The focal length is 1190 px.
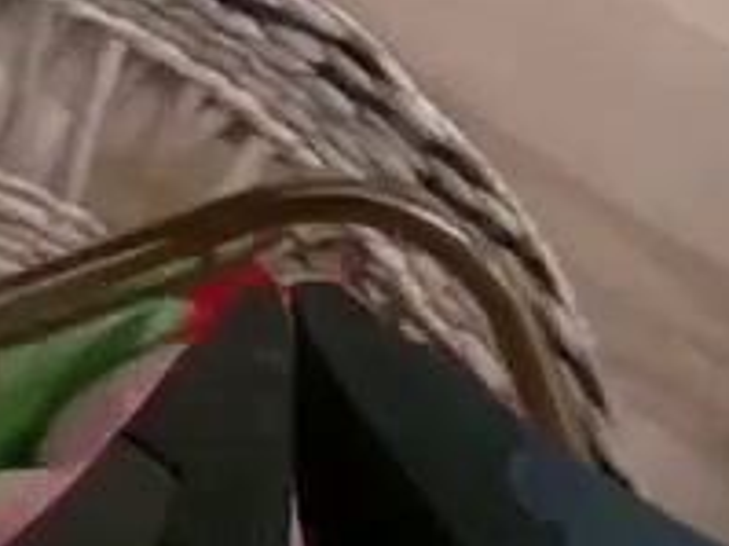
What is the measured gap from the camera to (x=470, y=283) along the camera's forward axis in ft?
0.819

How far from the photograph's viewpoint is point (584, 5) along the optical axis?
238 mm

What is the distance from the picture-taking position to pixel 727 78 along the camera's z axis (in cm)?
24.3

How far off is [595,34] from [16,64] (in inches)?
4.56

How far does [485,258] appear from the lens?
0.249 meters

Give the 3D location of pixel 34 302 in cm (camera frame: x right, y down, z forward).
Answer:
(-6.8, 0.6, 24.1)

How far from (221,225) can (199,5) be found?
45mm

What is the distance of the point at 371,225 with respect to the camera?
0.243 meters

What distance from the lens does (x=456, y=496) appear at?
6.9cm

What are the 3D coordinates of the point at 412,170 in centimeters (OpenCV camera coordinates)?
(0.9, -2.1, 24.3)

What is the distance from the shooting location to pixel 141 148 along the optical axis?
23.7cm

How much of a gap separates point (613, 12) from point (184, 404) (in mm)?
181

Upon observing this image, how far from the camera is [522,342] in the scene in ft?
0.830

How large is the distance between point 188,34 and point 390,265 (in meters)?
0.062

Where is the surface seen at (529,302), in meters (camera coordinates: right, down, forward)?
(0.033, 0.005, 0.253)

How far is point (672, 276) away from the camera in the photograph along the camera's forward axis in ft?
0.833

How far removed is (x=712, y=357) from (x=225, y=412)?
197mm
